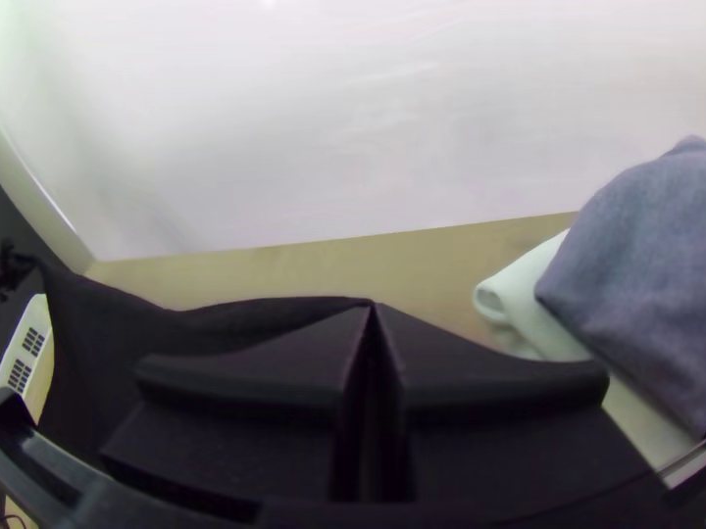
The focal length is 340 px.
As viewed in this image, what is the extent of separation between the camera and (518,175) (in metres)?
0.411

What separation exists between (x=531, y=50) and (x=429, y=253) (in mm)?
260

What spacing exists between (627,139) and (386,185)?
0.358 metres

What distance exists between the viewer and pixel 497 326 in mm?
150

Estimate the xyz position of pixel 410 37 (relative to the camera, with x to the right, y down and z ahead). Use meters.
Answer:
(0.060, -0.248, 0.306)

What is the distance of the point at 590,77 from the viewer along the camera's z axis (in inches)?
10.90

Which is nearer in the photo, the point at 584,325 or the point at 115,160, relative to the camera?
the point at 584,325

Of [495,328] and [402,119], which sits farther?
[402,119]

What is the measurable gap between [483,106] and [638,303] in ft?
1.103

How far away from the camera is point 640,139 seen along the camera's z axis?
1.014 ft

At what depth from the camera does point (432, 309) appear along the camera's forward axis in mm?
298

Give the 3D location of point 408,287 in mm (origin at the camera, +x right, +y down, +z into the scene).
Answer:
(53, 23, 323)

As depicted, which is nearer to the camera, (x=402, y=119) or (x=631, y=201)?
(x=631, y=201)

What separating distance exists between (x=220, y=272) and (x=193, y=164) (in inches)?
8.60

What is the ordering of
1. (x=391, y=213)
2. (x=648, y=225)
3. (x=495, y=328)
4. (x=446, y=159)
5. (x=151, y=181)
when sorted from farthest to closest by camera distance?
(x=151, y=181) > (x=391, y=213) > (x=446, y=159) > (x=495, y=328) > (x=648, y=225)

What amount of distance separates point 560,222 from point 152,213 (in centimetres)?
76.2

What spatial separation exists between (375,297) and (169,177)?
47.6cm

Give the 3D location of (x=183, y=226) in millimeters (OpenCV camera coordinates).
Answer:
(-370, -73, 666)

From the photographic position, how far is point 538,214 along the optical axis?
448mm

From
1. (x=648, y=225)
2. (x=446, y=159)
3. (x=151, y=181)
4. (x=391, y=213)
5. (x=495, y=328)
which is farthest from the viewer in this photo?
(x=151, y=181)

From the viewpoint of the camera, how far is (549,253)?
0.447 feet

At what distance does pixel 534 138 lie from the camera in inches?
14.28

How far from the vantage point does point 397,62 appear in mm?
333
